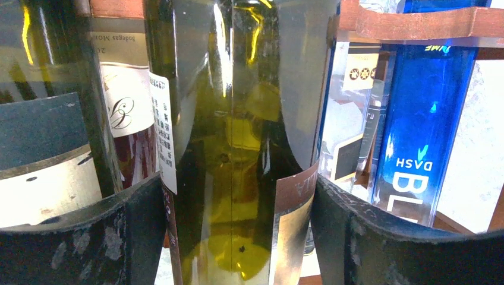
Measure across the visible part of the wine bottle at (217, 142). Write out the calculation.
True span ≈ 6.3 cm
Edge pixels: (158, 142), (320, 142)
Span in the image = 320 - 158 = 162 px
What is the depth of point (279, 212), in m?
0.10
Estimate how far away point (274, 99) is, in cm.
8.3
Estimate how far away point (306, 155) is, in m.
0.10
